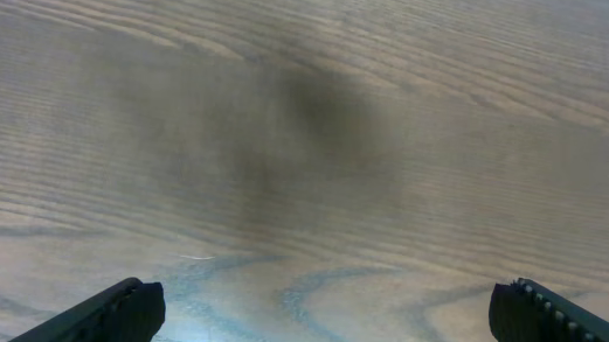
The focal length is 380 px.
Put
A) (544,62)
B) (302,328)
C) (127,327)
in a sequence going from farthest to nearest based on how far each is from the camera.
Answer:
(544,62), (302,328), (127,327)

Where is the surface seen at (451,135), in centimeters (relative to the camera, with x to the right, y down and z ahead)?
(15.1, -3.6, 38.0)

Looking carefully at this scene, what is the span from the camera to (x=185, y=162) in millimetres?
341

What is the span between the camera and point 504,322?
8.8 centimetres

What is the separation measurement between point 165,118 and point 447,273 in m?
0.293

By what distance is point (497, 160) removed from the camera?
379mm

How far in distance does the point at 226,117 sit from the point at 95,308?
0.291 meters

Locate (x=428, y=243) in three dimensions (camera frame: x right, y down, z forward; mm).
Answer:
(116, 68, 347)

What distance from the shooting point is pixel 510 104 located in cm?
40.0

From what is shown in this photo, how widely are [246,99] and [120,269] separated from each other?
18.0 centimetres

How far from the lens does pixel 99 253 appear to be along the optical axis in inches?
12.34

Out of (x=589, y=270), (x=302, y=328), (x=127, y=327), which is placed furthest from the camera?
(x=589, y=270)

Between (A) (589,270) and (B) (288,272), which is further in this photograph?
(A) (589,270)

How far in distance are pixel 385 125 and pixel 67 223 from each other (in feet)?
0.954

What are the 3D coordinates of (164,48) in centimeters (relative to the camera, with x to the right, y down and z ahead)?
(-13.3, -11.7, 36.9)

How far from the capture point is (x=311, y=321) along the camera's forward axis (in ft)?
1.043

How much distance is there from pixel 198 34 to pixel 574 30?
17.44 inches

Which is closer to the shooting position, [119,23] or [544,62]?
[119,23]

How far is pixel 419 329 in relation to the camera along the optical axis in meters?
0.325

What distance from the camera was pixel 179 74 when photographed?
0.364 m

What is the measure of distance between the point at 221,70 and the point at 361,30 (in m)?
0.154

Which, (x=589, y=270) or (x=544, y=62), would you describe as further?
(x=544, y=62)

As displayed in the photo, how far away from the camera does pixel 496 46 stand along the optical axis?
0.419 metres
